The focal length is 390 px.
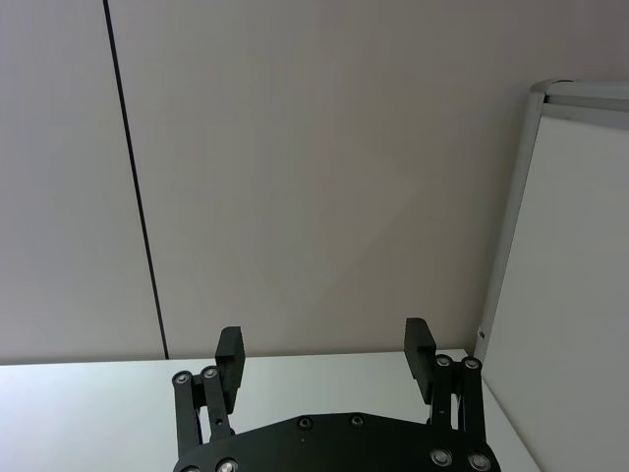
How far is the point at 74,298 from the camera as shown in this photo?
500 millimetres

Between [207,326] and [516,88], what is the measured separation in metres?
0.475

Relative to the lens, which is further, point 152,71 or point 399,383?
point 399,383

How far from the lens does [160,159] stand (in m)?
0.433

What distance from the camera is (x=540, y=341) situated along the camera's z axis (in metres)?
0.399

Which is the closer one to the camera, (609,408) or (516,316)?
(609,408)

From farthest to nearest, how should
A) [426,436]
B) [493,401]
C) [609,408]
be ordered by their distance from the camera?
[493,401], [609,408], [426,436]

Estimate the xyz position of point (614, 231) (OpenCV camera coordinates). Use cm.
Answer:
(24.5, -0.4, 30.9)

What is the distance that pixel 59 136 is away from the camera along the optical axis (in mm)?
417

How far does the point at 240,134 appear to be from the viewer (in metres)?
0.426

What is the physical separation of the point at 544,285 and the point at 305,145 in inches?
11.49

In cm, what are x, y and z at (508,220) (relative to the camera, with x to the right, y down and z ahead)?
(23.0, -1.8, 45.0)

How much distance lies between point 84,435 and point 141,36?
17.03 inches

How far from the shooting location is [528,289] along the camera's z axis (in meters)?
0.419

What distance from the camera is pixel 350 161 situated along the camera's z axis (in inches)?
17.46

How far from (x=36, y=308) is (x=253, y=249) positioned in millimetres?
299

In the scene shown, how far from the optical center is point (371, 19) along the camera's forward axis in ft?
1.260

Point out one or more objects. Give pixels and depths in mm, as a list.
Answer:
- wall (314,147): 435 mm
